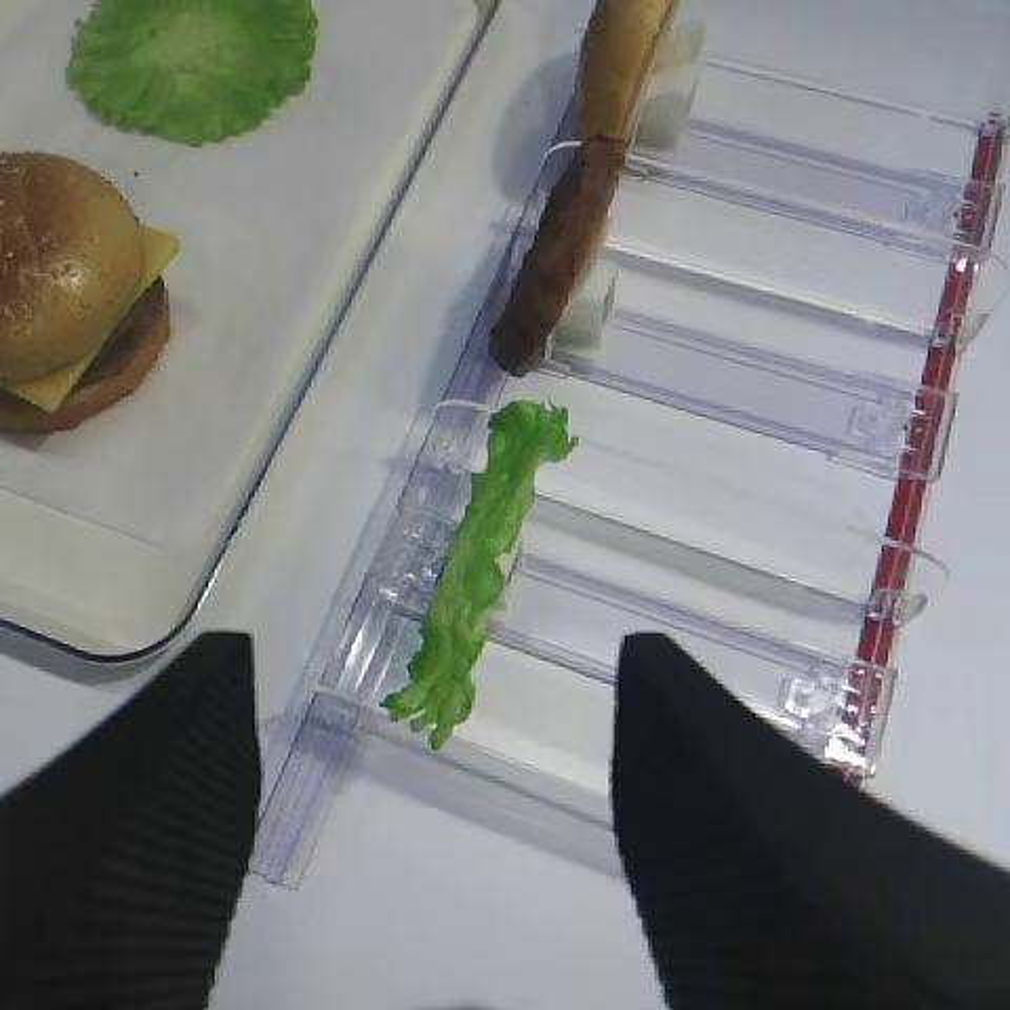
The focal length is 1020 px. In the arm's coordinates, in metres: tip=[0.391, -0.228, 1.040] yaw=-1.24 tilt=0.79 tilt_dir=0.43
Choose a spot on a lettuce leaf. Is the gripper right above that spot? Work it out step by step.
Lettuce leaf: pixel (485, 552)
Going straight down, the gripper lands at: (502, 832)
Error right in the picture ≈ -0.001 m
Error up in the picture ≈ 0.066 m
Picture right, in the arm's axes = (cos(yaw), sin(yaw)) = (cos(-1.24), sin(-1.24)) = (0.325, -0.946)
Picture up, in the arm's axes = (-sin(yaw), cos(yaw)) = (0.946, 0.325)
Move = error right · picture right + error up · picture up = -0.001 · (0.325, -0.946) + 0.066 · (0.946, 0.325) = (0.062, 0.022) m
Target = tip + move = (0.391, -0.228) + (0.062, 0.022) = (0.453, -0.206) m
Distance to move = √(0.062² + 0.022²) = 0.066 m
Lined up (within 0.02 m)? 0.066 ≥ 0.02, so no
